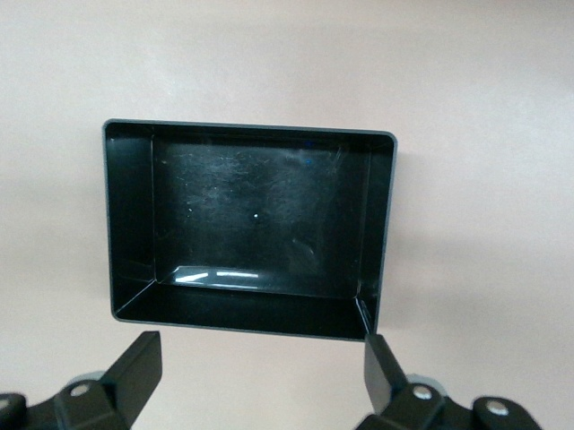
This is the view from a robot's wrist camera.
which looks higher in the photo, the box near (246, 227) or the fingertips the box near (246, 227)
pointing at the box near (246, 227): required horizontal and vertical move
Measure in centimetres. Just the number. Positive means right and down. [-4.7, -0.5]
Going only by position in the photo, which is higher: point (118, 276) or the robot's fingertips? point (118, 276)
